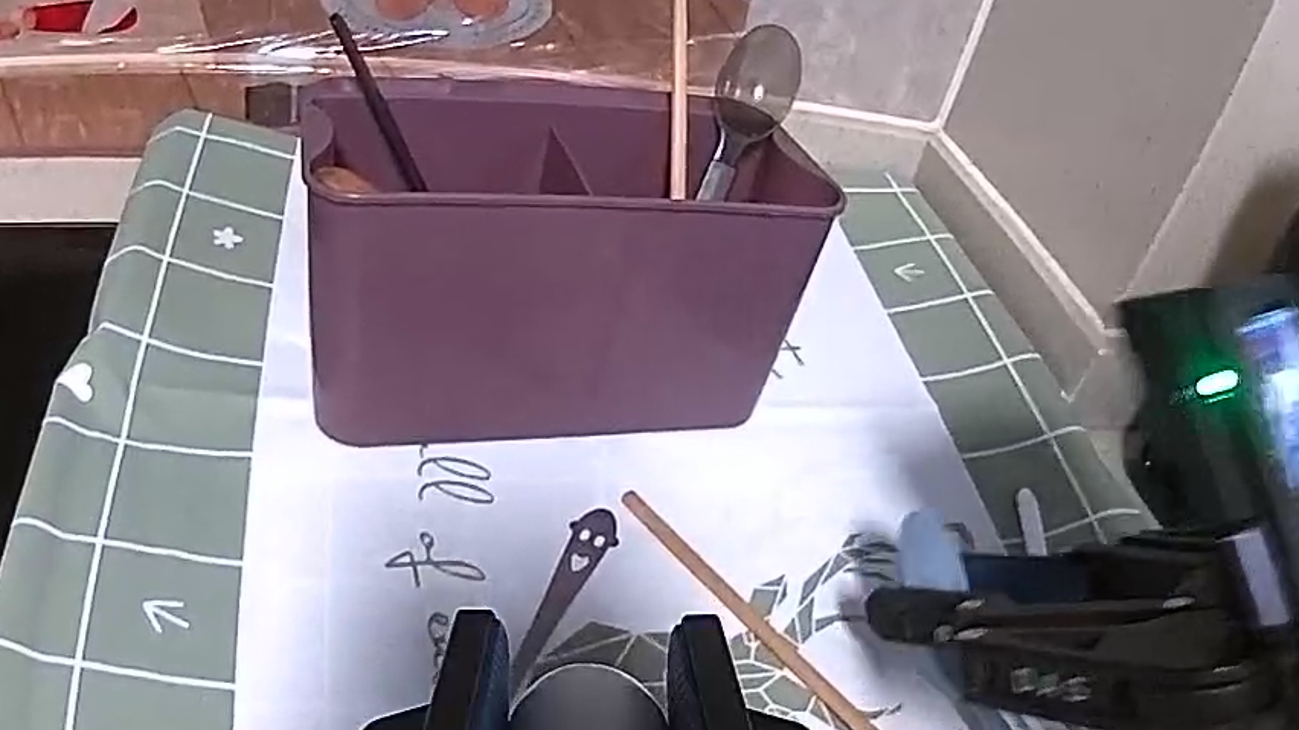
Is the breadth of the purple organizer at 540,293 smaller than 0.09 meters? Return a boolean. False
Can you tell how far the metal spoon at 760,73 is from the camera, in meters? 0.36 meters.
